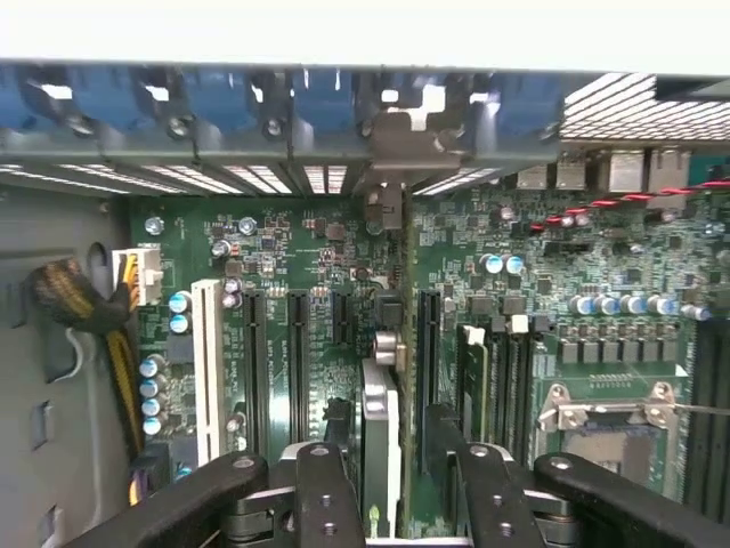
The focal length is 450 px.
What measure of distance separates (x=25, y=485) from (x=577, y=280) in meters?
0.238

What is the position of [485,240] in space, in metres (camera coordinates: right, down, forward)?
(0.058, -0.019, 0.215)

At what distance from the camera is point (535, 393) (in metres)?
0.224

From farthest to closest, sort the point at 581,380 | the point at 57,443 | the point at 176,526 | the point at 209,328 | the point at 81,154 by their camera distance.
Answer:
the point at 581,380, the point at 209,328, the point at 57,443, the point at 81,154, the point at 176,526

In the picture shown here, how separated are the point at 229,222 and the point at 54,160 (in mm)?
106

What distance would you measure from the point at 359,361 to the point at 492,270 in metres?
0.076

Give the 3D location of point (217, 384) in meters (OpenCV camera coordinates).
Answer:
(-0.066, 0.047, 0.202)

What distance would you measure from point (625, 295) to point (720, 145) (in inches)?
3.00

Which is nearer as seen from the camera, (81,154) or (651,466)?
(81,154)

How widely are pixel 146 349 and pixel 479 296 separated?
16.0 cm

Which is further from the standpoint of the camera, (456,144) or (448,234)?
(448,234)

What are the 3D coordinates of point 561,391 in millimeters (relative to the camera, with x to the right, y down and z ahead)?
(100, 56, 225)

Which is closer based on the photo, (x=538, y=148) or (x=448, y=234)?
(x=538, y=148)

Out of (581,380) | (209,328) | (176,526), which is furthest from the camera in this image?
(581,380)

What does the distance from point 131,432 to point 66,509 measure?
0.143 feet

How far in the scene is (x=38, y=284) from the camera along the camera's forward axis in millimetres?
137

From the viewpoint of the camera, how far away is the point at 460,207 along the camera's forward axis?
0.699 ft

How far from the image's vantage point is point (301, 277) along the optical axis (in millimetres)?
211

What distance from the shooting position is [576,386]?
0.225 m

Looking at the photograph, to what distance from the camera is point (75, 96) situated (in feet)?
0.276

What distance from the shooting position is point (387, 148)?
0.332 feet

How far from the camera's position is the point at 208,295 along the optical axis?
19.6 cm

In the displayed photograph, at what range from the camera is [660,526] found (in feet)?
0.252
